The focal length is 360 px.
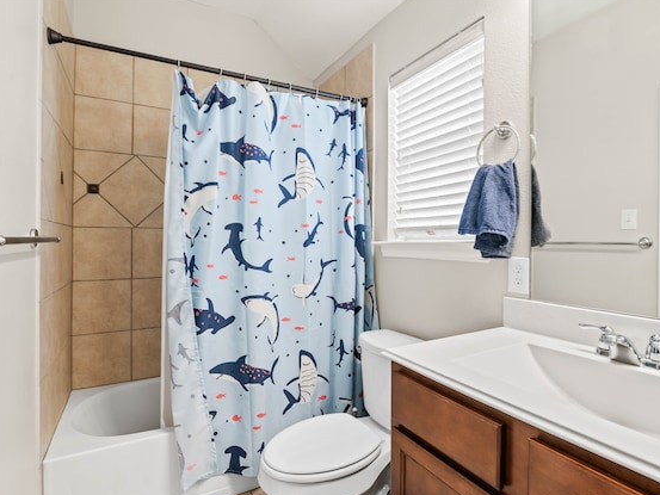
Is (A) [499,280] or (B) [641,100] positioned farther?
(A) [499,280]

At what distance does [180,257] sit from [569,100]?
59.4 inches

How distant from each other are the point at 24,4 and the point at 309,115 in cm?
112

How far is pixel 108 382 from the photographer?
2.00 m

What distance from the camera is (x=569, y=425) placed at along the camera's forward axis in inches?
23.7

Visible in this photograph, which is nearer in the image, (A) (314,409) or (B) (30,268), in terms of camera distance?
(B) (30,268)

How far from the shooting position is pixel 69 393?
6.08 ft

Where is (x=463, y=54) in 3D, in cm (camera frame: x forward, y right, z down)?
(150, 56, -81)

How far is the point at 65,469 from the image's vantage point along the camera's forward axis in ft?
4.27

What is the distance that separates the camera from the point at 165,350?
1.51m

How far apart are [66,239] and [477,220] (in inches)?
75.7

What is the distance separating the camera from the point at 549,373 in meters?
0.99

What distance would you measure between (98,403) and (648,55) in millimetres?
2589

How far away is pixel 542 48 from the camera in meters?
1.19

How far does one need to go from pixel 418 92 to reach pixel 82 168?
184 cm

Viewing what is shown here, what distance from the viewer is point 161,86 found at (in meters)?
2.15

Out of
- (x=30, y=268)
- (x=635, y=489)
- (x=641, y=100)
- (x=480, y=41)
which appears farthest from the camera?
(x=480, y=41)

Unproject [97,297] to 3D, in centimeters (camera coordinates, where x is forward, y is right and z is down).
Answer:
(198, -132, 28)

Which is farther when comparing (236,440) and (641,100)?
(236,440)

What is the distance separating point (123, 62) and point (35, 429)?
1.91 meters

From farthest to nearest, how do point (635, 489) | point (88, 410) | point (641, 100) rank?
1. point (88, 410)
2. point (641, 100)
3. point (635, 489)

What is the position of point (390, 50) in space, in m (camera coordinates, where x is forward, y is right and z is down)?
(1.86, 0.32, -1.03)

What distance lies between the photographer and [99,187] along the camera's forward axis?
1991 mm
